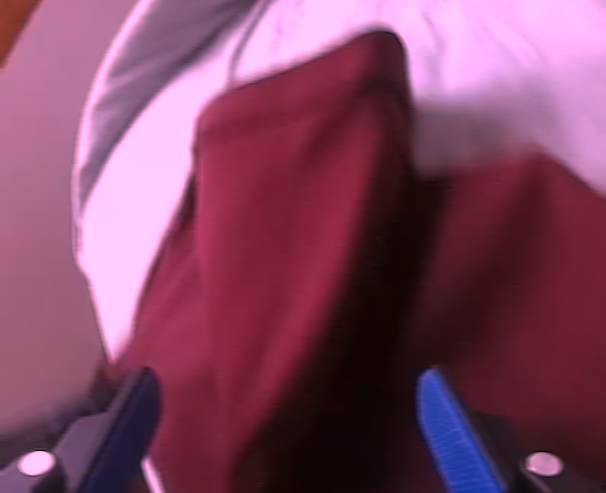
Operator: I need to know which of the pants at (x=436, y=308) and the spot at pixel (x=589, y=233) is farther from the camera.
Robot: the pants at (x=436, y=308)
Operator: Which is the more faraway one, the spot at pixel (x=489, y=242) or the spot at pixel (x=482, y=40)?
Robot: the spot at pixel (x=482, y=40)
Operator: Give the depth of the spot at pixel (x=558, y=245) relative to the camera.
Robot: about 13.6 centimetres
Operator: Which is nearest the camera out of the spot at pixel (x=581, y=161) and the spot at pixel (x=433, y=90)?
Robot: the spot at pixel (x=581, y=161)
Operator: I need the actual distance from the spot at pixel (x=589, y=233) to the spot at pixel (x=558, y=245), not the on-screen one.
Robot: about 1.2 centimetres
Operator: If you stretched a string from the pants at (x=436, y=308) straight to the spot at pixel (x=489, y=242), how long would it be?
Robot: about 3.0 centimetres
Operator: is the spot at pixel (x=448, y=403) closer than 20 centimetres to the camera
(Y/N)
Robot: Y
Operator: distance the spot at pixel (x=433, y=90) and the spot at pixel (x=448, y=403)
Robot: about 19.5 centimetres
